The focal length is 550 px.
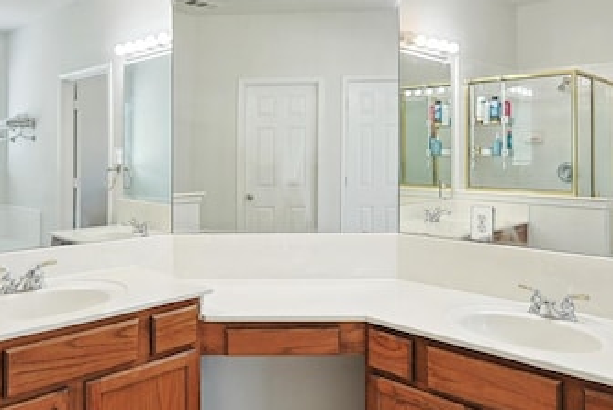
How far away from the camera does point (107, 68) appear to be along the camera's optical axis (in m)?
2.22

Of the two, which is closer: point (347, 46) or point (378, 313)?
point (378, 313)

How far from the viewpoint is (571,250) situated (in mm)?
2030

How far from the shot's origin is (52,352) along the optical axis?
63.9 inches

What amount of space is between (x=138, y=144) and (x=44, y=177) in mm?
421

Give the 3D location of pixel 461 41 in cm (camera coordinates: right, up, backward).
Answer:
(63, 67, -223)

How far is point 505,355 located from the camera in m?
1.65

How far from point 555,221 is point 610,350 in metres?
0.52

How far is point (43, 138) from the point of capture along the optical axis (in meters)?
2.06

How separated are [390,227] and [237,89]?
0.91 metres

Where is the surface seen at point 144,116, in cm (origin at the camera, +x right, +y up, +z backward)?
(-71, 39, -235)

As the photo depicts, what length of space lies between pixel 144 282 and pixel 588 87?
1766 millimetres

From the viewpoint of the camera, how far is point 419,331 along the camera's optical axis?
1.84 m

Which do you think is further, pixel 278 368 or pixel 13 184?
pixel 278 368

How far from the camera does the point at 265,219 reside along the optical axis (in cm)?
248

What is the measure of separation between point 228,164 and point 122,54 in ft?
2.15

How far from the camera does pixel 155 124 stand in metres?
2.37

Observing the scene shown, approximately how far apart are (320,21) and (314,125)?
1.53 feet

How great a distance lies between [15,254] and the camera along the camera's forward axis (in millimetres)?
2024

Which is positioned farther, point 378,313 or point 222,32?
point 222,32

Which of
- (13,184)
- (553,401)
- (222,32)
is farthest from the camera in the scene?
(222,32)

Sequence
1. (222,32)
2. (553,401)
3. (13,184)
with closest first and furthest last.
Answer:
(553,401) < (13,184) < (222,32)

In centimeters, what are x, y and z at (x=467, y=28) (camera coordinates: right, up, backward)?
(64, 72, -222)
